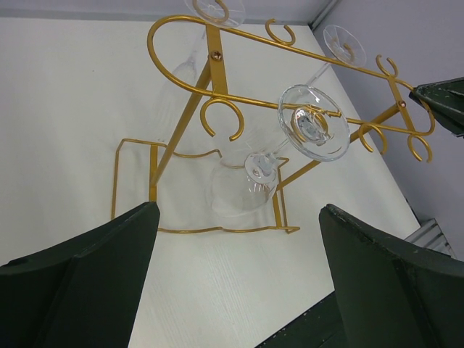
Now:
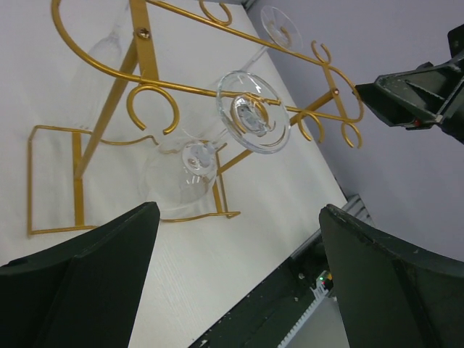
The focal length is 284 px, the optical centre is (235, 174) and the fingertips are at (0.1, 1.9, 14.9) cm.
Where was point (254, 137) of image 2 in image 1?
[314, 146]
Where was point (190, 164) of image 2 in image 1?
[252, 173]
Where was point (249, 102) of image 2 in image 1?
[308, 113]
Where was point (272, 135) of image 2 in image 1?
[332, 144]
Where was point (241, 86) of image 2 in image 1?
[302, 99]
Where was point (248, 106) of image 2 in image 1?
[308, 117]
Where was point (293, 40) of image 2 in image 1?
[356, 56]
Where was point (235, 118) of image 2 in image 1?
[295, 128]
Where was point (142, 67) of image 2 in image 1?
[214, 83]
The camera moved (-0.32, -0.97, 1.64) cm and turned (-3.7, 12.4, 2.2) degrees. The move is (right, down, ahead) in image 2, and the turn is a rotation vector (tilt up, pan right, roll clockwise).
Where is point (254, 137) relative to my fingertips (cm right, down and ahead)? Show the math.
Same point in image 1: (314, 146)
Lens distortion: small
Without the rotation = (314, 146) rotated by (3.7, -12.4, -2.2) degrees = (250, 127)
Shift in y = 127 - 137 = -10 px
Pixels from centre = 127 - 174 = -47 px
Depth = (focal length * move down - pixels from centre * move ahead) / shift = (284 * (-0.97) - (-47) * 1.64) / (-10) = (-275.48 - (-77.08)) / (-10) = -198.4 / (-10) = 19.8 cm
Right of the camera = (x - centre x) * depth / focal length = (254 - 235) * 19.8 / 284 = 1.3 cm
Down from the camera = (y - centre y) * depth / focal length = (137 - 174) * 19.8 / 284 = -2.6 cm
Offset = (right, down, depth) - fingertips = (1.3, -2.6, 19.8) - (0.1, 1.9, 14.9) = (1.2, -4.5, 4.9) cm
Between the fingers? no
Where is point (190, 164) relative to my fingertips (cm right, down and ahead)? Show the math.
Same point in image 1: (252, 173)
Lens distortion: small
Without the rotation = (252, 173) rotated by (3.7, -12.4, -2.2) degrees = (190, 155)
Shift in y = 155 - 164 = -9 px, too small to triangulate
Depth by eye ≈ 27.8 cm
Right of the camera = (x - centre x) * depth / focal length = (190 - 235) * 27.8 / 284 = -4.4 cm
Down from the camera = (y - centre y) * depth / focal length = (164 - 174) * 27.8 / 284 = -1.0 cm
Offset = (right, down, depth) - fingertips = (-4.4, -1.0, 27.8) - (0.1, 1.9, 14.9) = (-4.5, -2.9, 12.9) cm
Between the fingers? no
